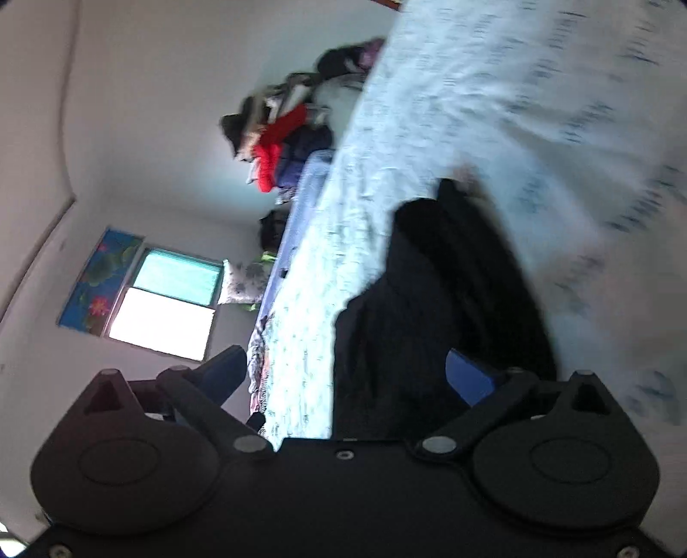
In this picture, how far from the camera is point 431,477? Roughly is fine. Roughly 2in
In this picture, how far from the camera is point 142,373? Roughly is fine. Roughly 107in
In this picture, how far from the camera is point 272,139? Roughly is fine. Roughly 78in
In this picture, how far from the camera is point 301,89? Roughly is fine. Roughly 78in
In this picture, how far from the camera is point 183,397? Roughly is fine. Roughly 3in
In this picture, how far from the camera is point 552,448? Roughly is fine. Roughly 2in
